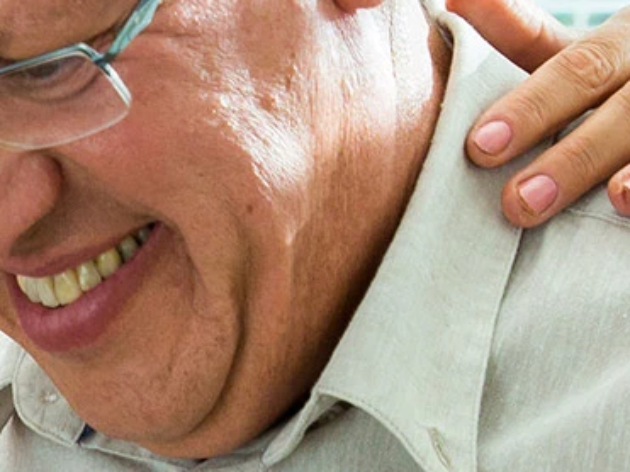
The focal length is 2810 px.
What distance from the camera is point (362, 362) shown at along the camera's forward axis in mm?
1156

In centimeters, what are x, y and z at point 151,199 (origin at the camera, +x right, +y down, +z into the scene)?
(-6, -1, 112)

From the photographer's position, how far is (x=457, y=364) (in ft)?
3.76

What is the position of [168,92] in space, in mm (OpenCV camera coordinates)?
(-56, -55, 1098)

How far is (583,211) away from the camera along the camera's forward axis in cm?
120

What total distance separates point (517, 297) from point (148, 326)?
0.48 ft

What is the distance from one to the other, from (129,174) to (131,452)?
0.19m

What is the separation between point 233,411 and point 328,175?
0.11 metres

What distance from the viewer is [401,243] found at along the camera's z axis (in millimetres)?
1160

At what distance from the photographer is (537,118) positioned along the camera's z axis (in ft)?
3.95

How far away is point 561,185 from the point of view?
1.17 meters

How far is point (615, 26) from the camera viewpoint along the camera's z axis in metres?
1.27

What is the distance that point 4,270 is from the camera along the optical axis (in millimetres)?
1168

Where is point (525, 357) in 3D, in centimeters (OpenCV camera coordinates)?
(8, 5, 116)

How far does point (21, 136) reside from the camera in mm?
1112
